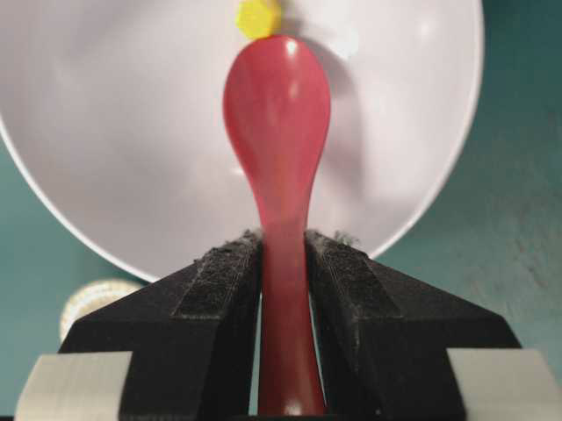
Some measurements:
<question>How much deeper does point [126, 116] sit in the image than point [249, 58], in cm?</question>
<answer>~3cm.</answer>
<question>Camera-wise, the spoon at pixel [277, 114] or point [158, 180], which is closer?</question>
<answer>The spoon at pixel [277, 114].</answer>
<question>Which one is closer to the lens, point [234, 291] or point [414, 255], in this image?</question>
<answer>Point [234, 291].</answer>
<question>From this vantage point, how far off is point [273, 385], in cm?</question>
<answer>~12cm.</answer>
